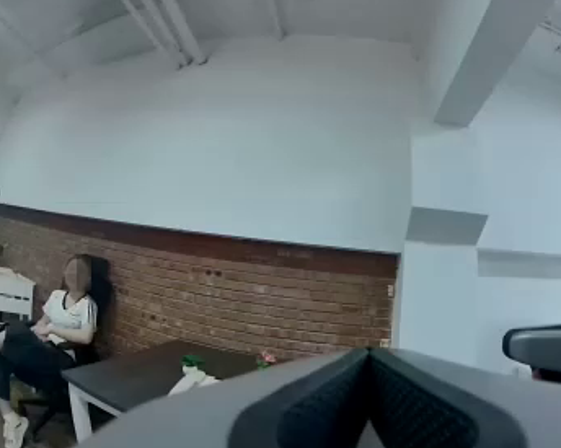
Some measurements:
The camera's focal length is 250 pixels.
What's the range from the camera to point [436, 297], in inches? 40 in
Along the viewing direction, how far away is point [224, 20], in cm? 181 cm
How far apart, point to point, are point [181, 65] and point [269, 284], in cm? 195 cm
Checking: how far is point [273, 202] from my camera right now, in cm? 142 cm
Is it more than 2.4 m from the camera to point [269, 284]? no
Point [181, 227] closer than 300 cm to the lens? yes
